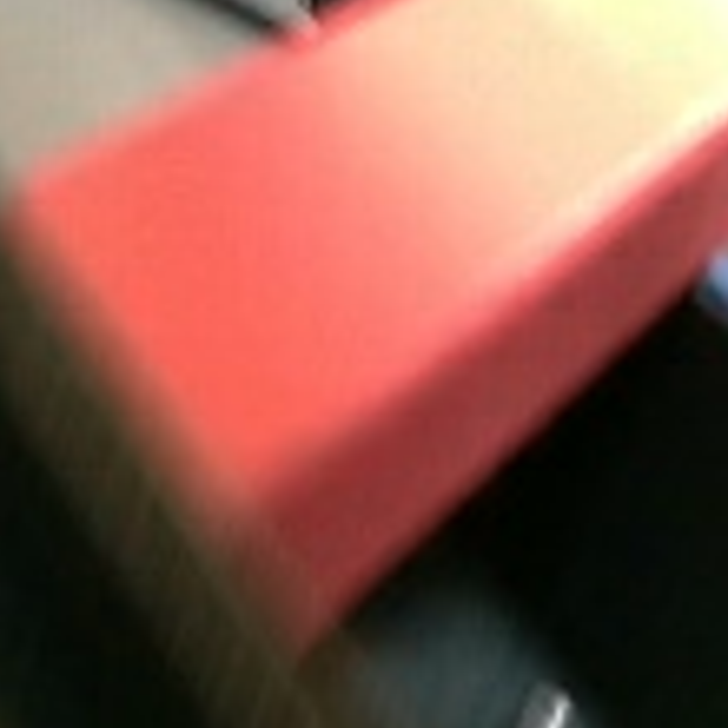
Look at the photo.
Guess how far the point at (459, 387) is from the lens.
Answer: 4.3 inches.
Between the point at (598, 519) and the point at (618, 294), what's closest to the camera?
Answer: The point at (618, 294).
Let me know the depth of the point at (115, 400).
Answer: 3.2 inches.
Depth to the point at (380, 168), please.
Answer: 4.6 inches.
Check which of the point at (565, 565) and the point at (433, 268) is farther from the camera.
Answer: The point at (565, 565).
How far is the point at (598, 519) located from the point at (115, 400)?
Answer: 3.8 inches.
Estimate the real-world distance between the point at (565, 565) and the point at (618, 294).
Answer: 1.9 inches.
